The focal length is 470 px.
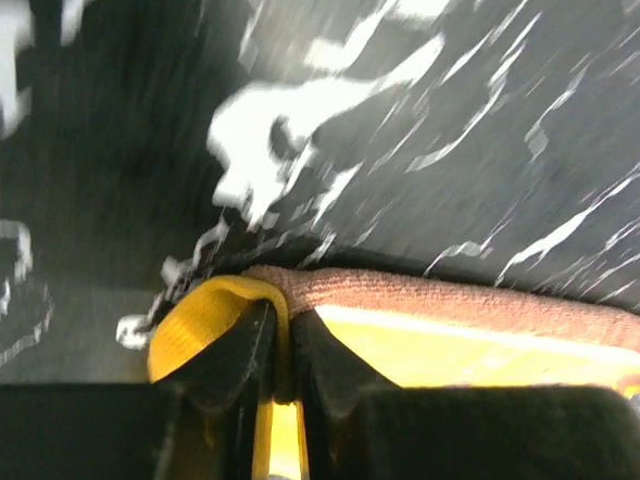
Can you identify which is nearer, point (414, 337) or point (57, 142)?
point (57, 142)

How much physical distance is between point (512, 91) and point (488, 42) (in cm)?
1.8

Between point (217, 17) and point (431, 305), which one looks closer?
point (217, 17)

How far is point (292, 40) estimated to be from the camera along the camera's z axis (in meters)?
0.085

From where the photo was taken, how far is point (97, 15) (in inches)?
2.77

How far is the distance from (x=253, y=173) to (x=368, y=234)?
4.6cm

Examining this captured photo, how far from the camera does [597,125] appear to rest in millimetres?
133

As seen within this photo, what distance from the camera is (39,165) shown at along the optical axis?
0.088 metres

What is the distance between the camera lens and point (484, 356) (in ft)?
0.733

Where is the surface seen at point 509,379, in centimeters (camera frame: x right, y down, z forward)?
(10.0, 7.4, 25.5)

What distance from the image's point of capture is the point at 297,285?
13.5 cm

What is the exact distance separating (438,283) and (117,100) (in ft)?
0.421

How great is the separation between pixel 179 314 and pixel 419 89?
8.8 cm

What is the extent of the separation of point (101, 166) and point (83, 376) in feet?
0.309

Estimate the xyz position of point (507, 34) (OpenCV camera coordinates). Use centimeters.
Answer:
(3.9, -4.2, 9.9)

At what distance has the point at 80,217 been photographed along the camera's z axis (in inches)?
3.97

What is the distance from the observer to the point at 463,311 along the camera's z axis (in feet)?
0.594

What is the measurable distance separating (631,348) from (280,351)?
0.708 feet

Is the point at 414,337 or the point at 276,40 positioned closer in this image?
the point at 276,40

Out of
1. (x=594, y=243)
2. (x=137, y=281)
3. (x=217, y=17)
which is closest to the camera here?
(x=217, y=17)

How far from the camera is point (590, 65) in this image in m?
0.113

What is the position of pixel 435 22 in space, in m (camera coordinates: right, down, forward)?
(0.022, -0.042, 0.091)

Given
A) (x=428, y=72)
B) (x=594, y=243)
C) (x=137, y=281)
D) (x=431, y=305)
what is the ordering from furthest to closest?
(x=594, y=243) > (x=431, y=305) > (x=137, y=281) > (x=428, y=72)
